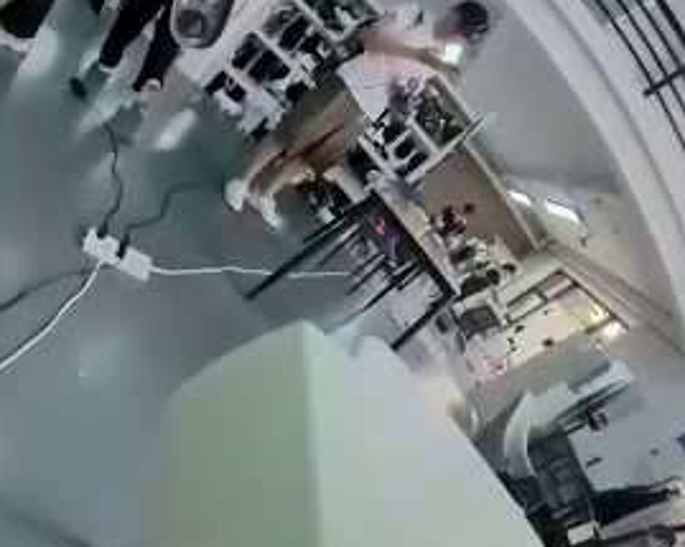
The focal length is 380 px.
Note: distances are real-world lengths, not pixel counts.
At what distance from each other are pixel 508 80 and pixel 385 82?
3.129m

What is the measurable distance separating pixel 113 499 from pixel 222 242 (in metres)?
1.416

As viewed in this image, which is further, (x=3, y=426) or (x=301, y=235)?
(x=301, y=235)

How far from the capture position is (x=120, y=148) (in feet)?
5.674

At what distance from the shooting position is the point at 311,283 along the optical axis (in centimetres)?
250.9

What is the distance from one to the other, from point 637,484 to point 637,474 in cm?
11.5

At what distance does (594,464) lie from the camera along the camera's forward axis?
321.1 cm

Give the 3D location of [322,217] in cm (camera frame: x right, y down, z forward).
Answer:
(-19.0, -53.8, 374.1)

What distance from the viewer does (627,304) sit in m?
4.720

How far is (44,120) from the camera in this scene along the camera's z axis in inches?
55.07

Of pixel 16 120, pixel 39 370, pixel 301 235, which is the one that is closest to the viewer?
pixel 39 370

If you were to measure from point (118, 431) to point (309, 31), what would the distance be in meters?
3.837

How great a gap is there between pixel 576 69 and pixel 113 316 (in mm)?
3559

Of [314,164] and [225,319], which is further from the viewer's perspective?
[314,164]

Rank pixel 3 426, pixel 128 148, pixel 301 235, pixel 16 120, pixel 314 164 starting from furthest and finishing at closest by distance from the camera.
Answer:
1. pixel 301 235
2. pixel 314 164
3. pixel 128 148
4. pixel 16 120
5. pixel 3 426

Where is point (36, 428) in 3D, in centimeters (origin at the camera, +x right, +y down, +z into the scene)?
(-67.6, 30.4, 63.6)

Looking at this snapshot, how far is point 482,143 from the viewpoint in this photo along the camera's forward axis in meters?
6.317

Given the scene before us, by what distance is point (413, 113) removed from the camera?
2.107 metres

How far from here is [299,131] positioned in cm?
211.4

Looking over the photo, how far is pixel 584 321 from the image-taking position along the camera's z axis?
5378mm

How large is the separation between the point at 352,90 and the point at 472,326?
4.489 m

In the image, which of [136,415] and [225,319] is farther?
[225,319]

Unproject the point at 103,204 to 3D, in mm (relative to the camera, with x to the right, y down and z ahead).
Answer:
(-910, -310, 1358)
